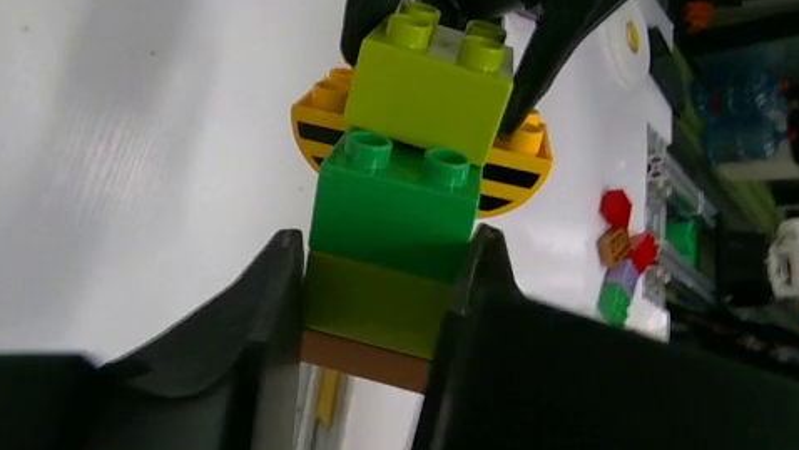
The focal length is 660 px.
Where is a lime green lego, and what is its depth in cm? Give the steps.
Location: (432, 86)
Edge pixels: (360, 57), (506, 100)
Size in pixels = sqrt((506 - 360)^2 + (100 - 57)^2) = 152 px
Physical size: about 3.1 cm
Depth = focal length * physical size / size in pixels = 660 * 3.1 / 152 = 13.5 cm
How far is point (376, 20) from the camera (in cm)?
14.8
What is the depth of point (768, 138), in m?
3.830
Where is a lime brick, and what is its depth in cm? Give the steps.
Location: (365, 303)
Edge pixels: (363, 341), (382, 268)
Size in pixels = sqrt((382 - 363)^2 + (341 - 268)^2) = 75 px
Physical size: about 1.6 cm
Depth = focal length * physical size / size in pixels = 660 * 1.6 / 75 = 14.1 cm
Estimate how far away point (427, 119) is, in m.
0.137
